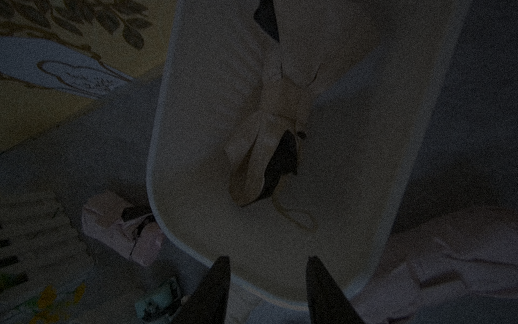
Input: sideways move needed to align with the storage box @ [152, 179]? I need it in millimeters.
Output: 90 mm left.
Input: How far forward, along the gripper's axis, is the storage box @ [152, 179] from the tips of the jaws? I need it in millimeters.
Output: 60 mm.
